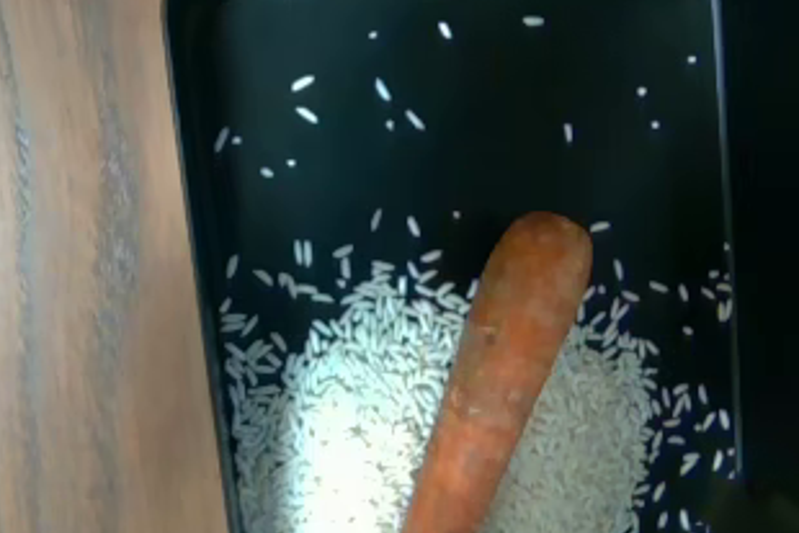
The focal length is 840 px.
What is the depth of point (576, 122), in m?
0.251
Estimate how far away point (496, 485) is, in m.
0.234
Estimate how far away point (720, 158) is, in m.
0.265
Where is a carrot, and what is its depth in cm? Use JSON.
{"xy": [537, 276], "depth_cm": 22.2}
